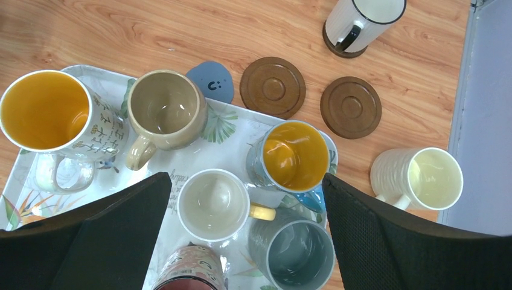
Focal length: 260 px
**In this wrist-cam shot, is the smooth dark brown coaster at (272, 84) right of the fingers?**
yes

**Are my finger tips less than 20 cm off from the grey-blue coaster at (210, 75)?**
no

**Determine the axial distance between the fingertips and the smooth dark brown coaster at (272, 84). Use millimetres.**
about 272 mm

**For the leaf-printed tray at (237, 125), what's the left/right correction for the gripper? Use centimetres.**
left: 2.0 cm

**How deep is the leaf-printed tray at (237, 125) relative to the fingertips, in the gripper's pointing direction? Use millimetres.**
about 209 mm

